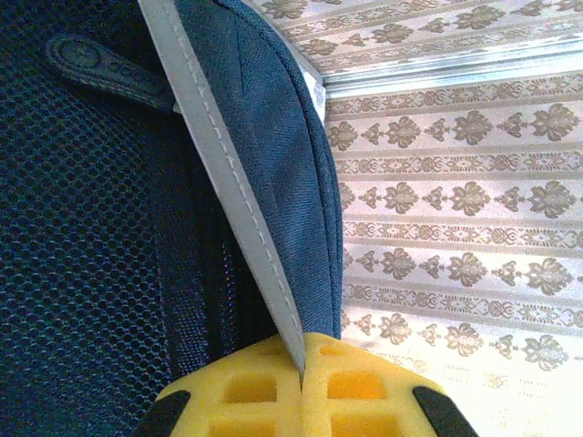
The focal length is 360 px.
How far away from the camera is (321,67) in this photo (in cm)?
76.5

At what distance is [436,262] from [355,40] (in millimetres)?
459

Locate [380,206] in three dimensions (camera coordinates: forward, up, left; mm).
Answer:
(778, 28, -187)

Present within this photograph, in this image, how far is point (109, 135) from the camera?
87 mm

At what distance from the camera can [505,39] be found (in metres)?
0.616

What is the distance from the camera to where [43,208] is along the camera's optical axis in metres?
0.077

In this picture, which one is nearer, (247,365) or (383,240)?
(247,365)

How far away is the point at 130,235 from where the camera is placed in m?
0.087

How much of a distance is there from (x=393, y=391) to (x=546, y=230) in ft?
2.409

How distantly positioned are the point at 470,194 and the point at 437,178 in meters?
0.070

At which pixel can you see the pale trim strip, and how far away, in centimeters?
(223, 172), 6.6 centimeters

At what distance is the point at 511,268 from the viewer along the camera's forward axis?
66.9cm

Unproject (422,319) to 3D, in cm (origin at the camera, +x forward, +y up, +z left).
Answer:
(73.6, -20.8, -26.5)

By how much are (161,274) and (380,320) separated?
747 mm

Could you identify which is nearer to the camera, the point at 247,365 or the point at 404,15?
the point at 247,365

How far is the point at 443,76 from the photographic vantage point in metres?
0.717

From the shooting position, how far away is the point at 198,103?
0.216 ft

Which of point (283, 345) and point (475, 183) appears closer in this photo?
point (283, 345)
